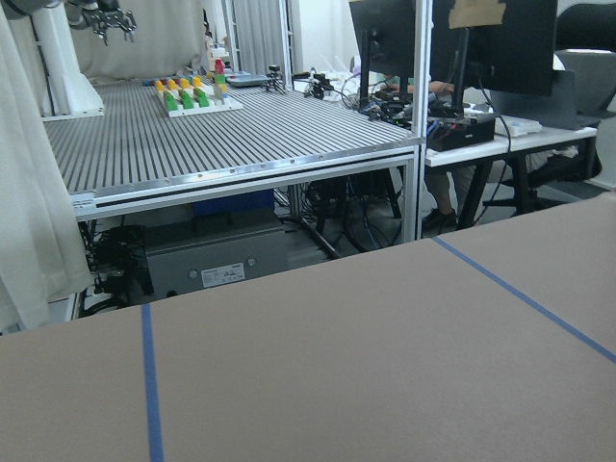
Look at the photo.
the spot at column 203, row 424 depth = 14.4 in.
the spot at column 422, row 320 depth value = 18.6 in.
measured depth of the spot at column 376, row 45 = 80.5 in.
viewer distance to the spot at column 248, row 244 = 57.1 in.
